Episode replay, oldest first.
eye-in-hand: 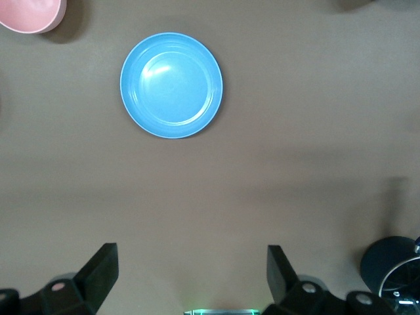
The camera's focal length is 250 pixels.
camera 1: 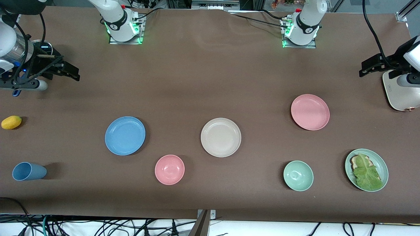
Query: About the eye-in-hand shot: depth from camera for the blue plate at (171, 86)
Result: 503 mm
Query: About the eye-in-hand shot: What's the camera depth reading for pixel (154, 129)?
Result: 517 mm
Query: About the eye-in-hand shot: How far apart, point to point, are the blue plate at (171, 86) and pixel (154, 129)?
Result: 91 mm
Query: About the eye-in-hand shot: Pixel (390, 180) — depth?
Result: 555 mm
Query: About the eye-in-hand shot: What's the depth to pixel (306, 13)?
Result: 477 mm
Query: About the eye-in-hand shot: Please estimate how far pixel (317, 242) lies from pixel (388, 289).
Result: 167 mm
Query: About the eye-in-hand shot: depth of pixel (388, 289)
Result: 546 mm
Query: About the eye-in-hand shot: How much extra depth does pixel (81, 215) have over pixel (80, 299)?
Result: 478 mm
